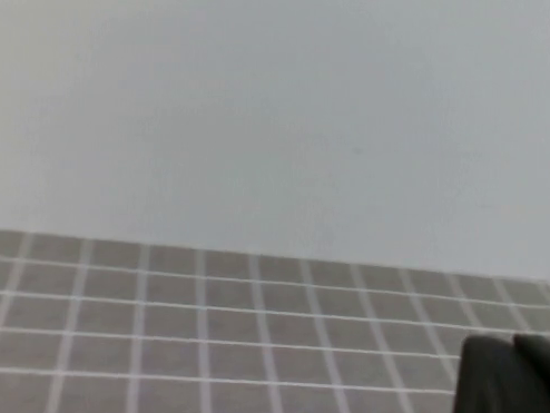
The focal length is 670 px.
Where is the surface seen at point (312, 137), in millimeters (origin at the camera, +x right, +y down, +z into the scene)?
(30, -57, 554)

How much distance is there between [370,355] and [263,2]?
276 mm

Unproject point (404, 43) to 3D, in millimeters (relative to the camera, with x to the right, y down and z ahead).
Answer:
(100, -125, 527)

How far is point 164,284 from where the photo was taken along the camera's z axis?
1.783 feet

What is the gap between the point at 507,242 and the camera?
64.1 cm

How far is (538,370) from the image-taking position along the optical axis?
0.10m

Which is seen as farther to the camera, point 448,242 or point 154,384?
point 448,242

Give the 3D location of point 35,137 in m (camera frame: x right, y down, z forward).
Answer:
(-0.187, -0.054, 0.518)

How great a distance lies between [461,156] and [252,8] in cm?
22.4

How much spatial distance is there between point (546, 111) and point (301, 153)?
0.679ft

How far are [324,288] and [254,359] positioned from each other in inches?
5.02

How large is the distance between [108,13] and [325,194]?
0.23 m

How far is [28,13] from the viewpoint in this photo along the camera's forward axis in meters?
0.47

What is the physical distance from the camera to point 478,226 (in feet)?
2.06

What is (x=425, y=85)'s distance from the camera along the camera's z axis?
548mm

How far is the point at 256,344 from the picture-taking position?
50.1 centimetres

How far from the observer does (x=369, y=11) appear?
509 millimetres

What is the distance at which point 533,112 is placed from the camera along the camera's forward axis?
57.6cm

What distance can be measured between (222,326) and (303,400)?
0.09m
